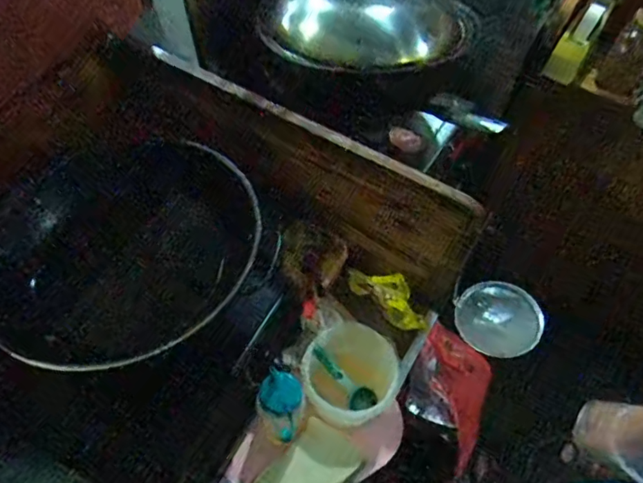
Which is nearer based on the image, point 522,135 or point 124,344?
point 124,344

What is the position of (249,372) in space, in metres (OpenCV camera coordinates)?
(-0.097, 0.175, 0.691)

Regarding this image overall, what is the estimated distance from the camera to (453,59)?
2.469 feet

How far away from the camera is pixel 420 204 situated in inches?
25.04

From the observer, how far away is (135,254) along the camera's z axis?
27.76 inches

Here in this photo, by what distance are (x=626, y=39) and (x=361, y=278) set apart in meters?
0.66

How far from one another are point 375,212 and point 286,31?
30.4 cm

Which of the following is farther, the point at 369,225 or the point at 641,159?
the point at 641,159

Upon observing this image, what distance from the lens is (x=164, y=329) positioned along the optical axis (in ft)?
2.31

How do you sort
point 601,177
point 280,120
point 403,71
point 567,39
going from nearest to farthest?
point 280,120, point 403,71, point 567,39, point 601,177

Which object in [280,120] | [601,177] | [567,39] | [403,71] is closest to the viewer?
[280,120]

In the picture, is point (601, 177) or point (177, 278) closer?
point (177, 278)

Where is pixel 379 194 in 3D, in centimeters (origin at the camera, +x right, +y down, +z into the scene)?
(7.3, -5.9, 65.5)

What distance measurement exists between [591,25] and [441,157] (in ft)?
1.18

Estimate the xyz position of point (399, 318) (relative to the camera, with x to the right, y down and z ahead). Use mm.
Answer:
(114, 113, 761)

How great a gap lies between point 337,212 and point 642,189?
2.265 ft

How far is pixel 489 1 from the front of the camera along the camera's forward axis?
886mm

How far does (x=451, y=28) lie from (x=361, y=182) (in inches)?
13.16

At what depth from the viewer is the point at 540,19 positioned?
894 mm

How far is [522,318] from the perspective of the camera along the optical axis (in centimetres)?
70.7

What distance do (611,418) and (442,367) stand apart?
310mm

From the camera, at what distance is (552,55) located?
0.97 m

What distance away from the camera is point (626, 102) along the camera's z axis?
0.93 metres
